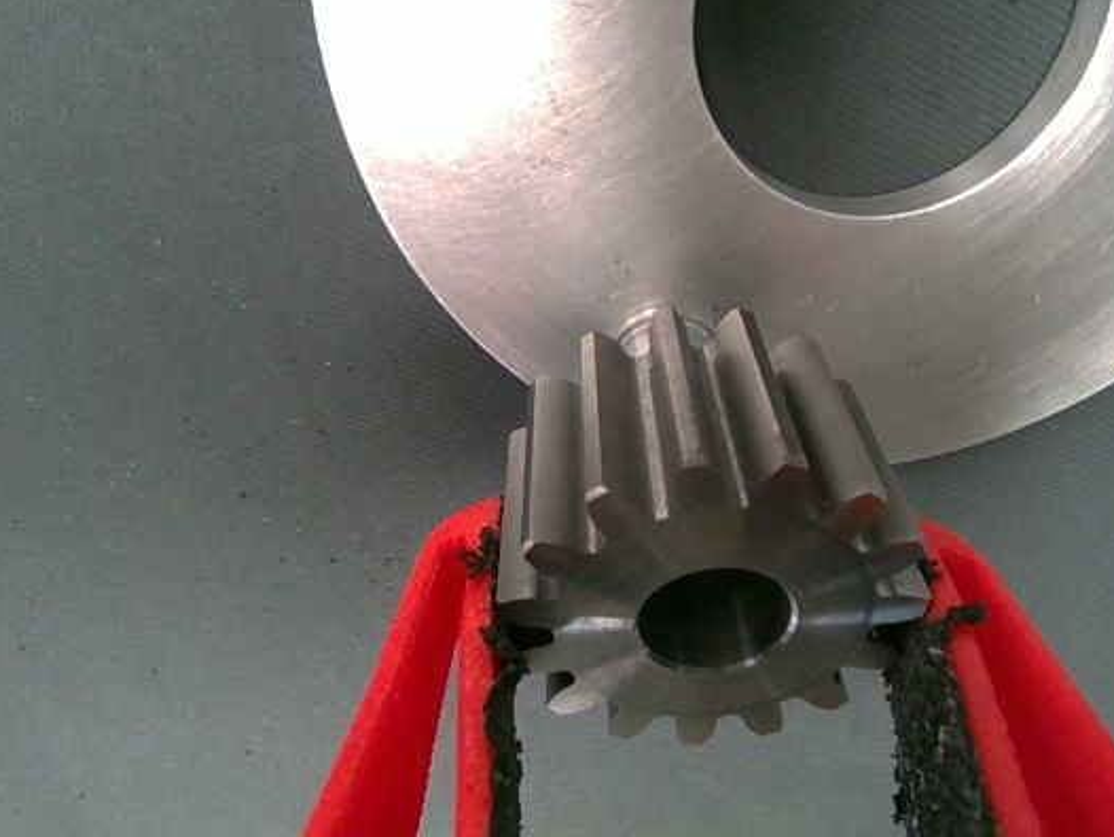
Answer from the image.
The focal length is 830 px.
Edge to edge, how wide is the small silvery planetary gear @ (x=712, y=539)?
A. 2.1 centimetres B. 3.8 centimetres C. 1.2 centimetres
B. 3.8 centimetres
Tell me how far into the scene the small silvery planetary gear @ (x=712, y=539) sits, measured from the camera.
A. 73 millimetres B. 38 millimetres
A. 73 millimetres
